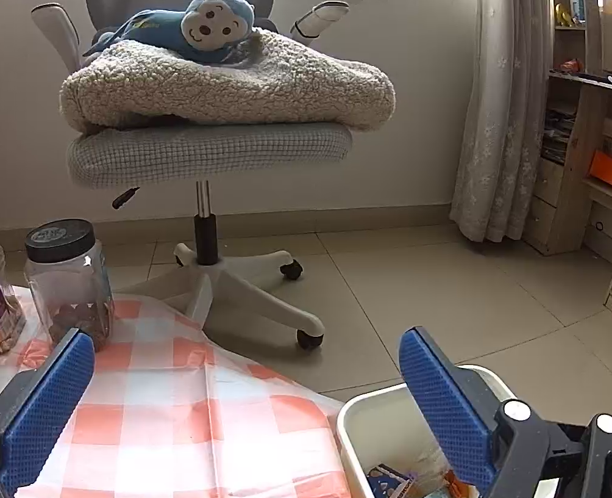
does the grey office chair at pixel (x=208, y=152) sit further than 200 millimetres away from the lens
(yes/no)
yes
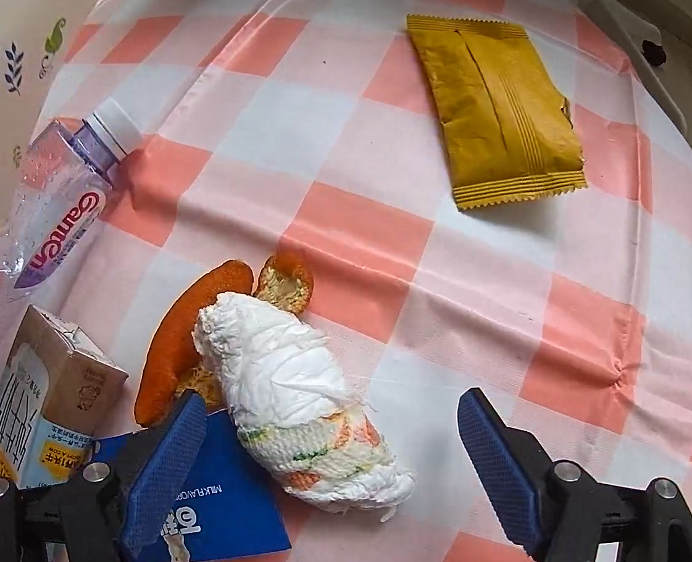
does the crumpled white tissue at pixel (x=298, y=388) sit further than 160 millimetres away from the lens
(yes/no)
no
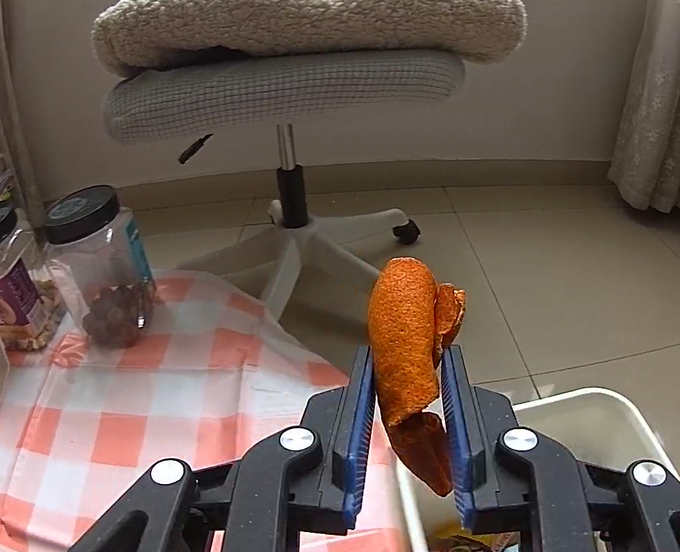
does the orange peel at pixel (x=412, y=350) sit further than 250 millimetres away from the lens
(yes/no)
no
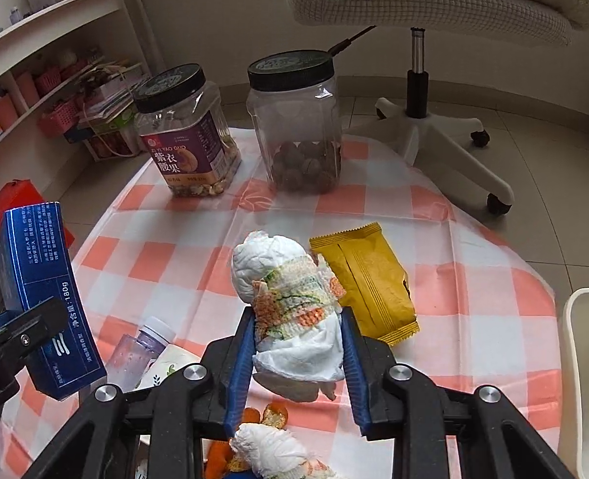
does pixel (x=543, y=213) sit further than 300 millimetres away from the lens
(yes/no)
yes
